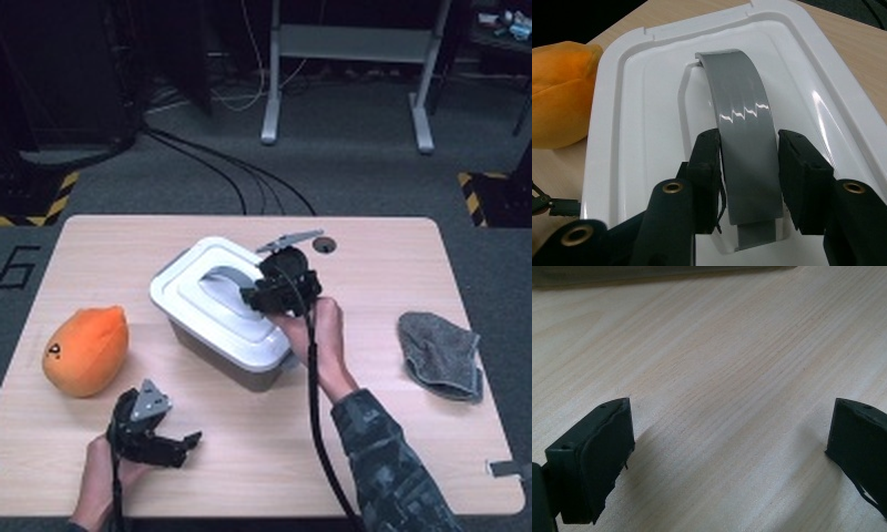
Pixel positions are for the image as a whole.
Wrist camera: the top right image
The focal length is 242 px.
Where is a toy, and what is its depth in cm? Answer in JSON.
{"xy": [542, 93], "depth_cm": 22.8}
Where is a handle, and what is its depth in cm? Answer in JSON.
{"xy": [744, 137], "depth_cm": 10.6}
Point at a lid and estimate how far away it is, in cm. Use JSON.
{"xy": [632, 123], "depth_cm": 21.9}
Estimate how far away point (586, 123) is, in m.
0.268
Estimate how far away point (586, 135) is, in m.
0.294
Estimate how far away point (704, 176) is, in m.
0.075
